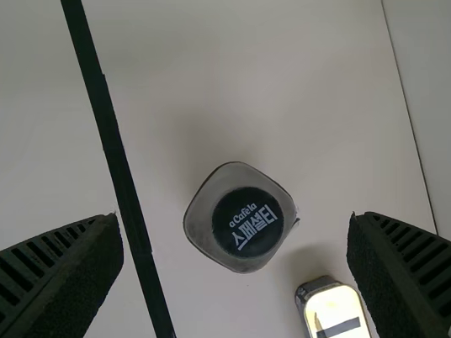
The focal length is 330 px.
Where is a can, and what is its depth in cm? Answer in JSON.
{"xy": [330, 307], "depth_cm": 30.5}
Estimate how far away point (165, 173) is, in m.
0.327
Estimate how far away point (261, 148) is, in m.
0.340
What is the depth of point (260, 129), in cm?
34.0
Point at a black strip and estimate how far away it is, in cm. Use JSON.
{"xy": [351, 324], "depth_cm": 30.8}
